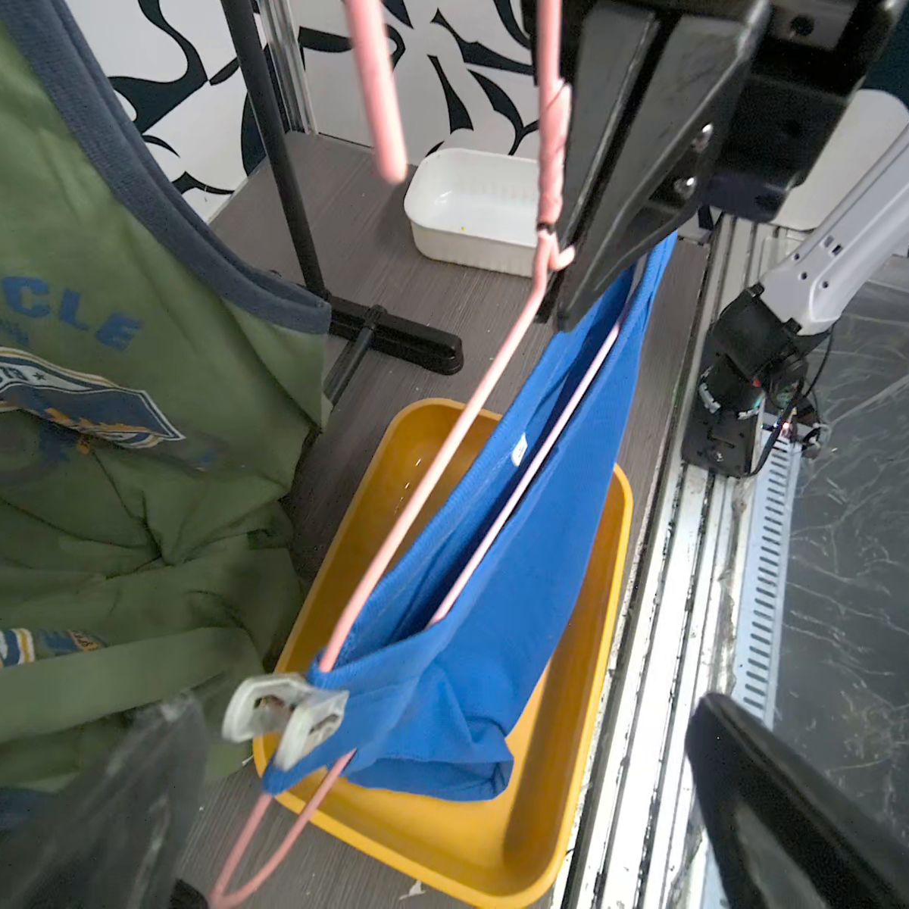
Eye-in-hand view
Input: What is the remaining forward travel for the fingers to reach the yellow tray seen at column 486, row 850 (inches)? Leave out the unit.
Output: 6.4
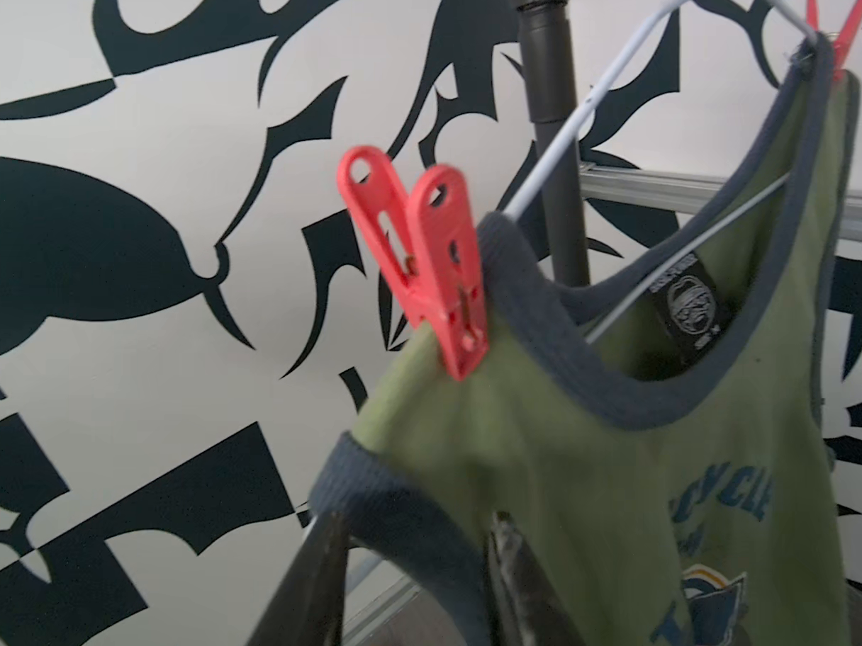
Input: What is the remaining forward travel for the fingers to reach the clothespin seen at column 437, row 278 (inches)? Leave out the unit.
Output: 1.1
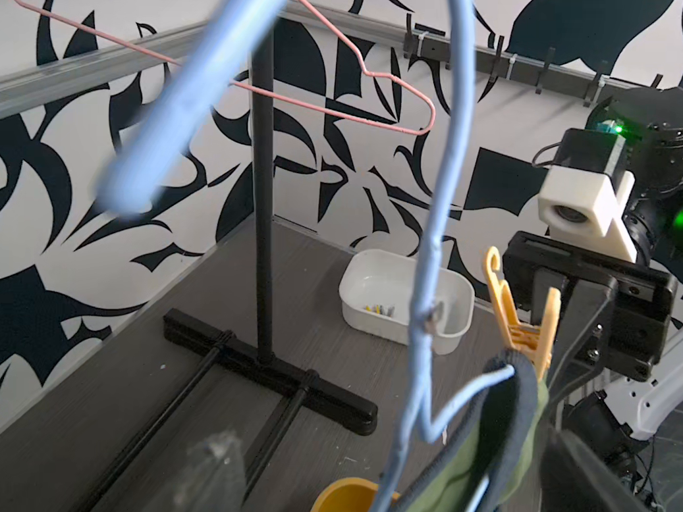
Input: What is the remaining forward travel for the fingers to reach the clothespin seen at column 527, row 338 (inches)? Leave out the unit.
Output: 4.0
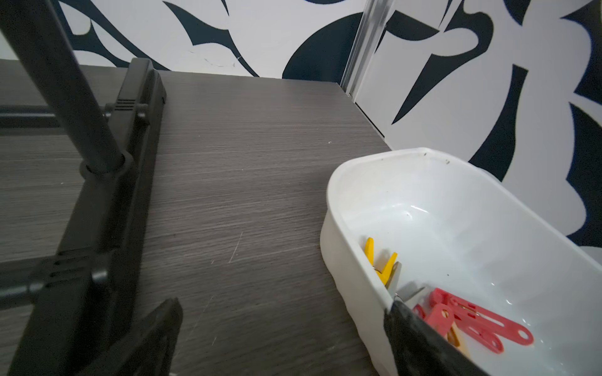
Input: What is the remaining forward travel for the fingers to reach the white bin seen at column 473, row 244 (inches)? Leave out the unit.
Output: 3.5
